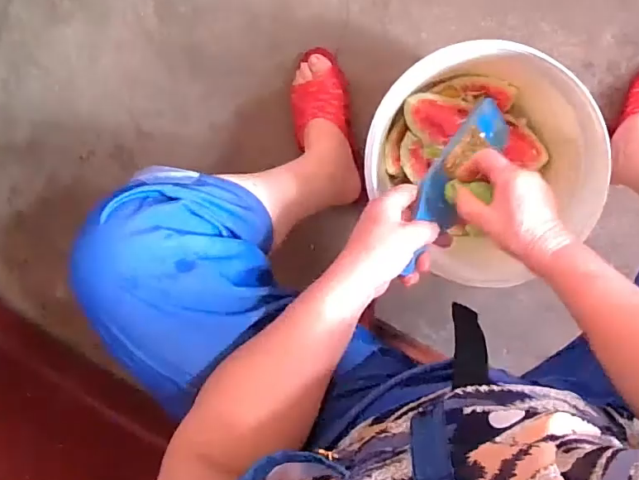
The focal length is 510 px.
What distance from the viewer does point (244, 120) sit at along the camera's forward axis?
0.795m

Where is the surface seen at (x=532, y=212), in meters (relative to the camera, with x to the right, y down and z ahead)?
(0.181, -0.022, 0.407)

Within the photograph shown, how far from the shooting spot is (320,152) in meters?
0.657

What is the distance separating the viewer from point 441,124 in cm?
64.2

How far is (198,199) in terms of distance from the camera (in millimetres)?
467

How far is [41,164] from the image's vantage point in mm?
895

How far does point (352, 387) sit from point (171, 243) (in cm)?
20.0

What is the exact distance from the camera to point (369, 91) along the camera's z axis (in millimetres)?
748

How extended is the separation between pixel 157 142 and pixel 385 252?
54.4cm

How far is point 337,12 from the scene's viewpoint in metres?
0.726

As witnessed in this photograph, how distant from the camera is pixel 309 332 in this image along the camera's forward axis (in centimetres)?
40.4

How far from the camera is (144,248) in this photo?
401 mm

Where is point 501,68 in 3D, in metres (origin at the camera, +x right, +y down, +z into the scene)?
(0.256, -0.247, 0.669)

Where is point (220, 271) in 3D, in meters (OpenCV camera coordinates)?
(-0.086, 0.028, 0.435)
